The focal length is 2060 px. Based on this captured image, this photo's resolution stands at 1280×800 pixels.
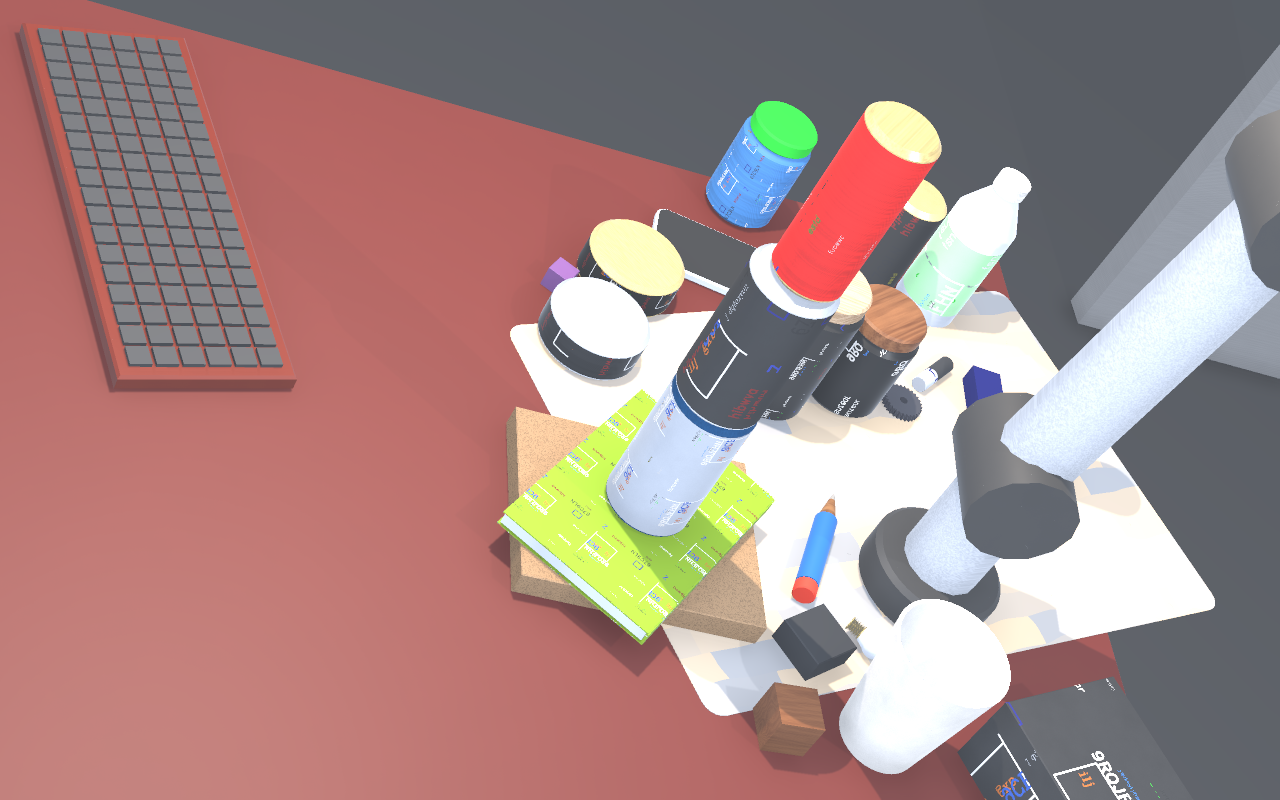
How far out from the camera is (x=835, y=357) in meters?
1.620

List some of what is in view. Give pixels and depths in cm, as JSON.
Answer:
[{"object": "keyboard", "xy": [154, 213], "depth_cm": 150.1}]

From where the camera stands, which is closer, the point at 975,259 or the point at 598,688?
the point at 598,688

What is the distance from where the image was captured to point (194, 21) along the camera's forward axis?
285.3 centimetres

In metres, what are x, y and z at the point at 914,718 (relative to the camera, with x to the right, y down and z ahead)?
(0.188, 0.218, 1.407)

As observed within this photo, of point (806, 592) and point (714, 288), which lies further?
point (714, 288)

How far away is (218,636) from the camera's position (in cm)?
130.3

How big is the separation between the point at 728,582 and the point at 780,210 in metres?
0.482

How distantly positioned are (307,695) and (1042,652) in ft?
2.022

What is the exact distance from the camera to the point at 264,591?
134.1 cm

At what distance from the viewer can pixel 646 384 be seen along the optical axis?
1.630 m

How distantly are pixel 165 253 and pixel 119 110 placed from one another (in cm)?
14.8

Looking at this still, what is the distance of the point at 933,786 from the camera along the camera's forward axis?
147.7 centimetres

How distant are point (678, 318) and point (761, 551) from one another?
9.36 inches

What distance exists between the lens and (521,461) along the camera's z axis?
1.486 meters

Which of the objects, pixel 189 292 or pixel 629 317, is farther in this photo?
pixel 629 317

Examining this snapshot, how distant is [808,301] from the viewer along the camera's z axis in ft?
4.326

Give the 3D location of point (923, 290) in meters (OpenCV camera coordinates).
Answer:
(0.251, -0.097, 1.820)
